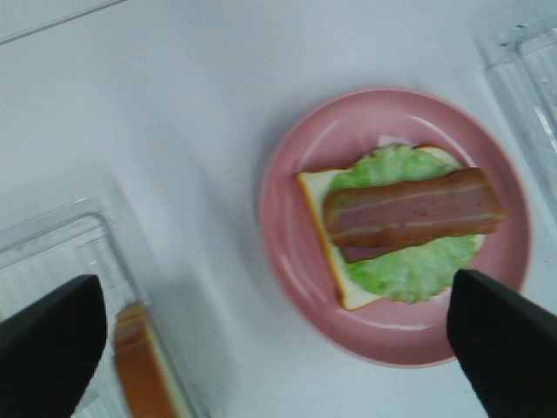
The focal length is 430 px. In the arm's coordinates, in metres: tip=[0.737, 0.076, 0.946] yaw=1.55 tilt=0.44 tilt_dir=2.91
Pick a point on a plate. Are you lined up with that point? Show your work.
Plate: pixel (392, 333)
Where the gripper would land: (244, 247)
Offset right in the image ≈ 0.114 m
Offset up in the image ≈ -0.064 m
Image right, in the arm's axes = (cos(yaw), sin(yaw)) = (cos(1.55), sin(1.55)) = (0.021, 1.000)
Image up, in the arm's axes = (-sin(yaw), cos(yaw)) = (-1.000, 0.021)
Move = offset right × image right + offset up × image up = 0.114 × (0.021, 1.000) + (-0.064) × (-1.000, 0.021) = (0.066, 0.113) m
New position = tip + move = (0.737, 0.076) + (0.066, 0.113) = (0.803, 0.189) m
Distance to move = √(0.066² + 0.113²) = 0.131 m
Lined up (within 0.02 m)? 0.131 ≥ 0.02, so no
